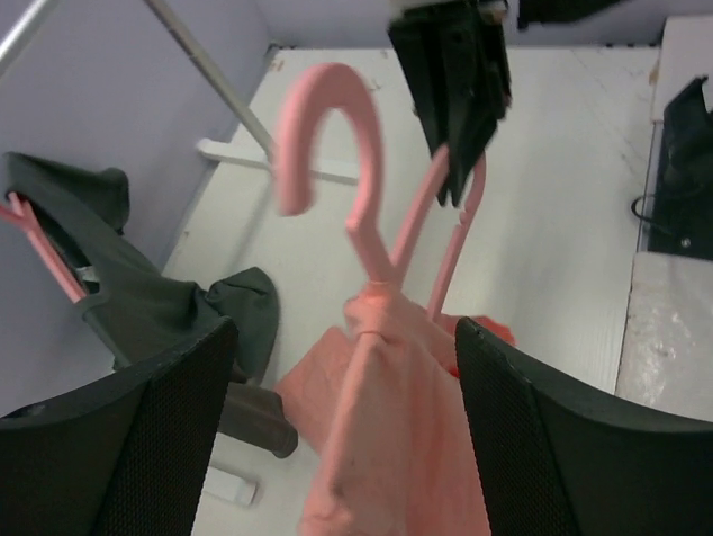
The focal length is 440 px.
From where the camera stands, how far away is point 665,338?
485mm

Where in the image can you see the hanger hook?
(334, 83)

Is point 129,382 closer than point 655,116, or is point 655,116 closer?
point 129,382

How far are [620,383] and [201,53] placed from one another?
2.129ft

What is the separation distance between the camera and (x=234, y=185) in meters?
0.802

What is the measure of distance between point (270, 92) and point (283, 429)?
66.4 centimetres

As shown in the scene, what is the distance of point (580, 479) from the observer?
0.074 m

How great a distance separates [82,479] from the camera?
74 millimetres

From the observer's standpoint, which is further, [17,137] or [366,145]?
[17,137]

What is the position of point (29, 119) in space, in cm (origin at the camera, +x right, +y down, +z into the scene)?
(-43.2, -19.6, 58.4)

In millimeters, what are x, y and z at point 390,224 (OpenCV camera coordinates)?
(52, -66, 666)

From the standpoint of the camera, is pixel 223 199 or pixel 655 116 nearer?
pixel 655 116

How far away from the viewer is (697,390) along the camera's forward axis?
45.7 centimetres

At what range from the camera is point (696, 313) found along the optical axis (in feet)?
1.592

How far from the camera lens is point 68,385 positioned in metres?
0.688

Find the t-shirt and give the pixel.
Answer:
[391,448]

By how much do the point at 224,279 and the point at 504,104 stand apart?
511 mm

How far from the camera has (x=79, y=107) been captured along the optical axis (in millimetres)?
635

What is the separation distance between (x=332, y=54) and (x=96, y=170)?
0.488 metres
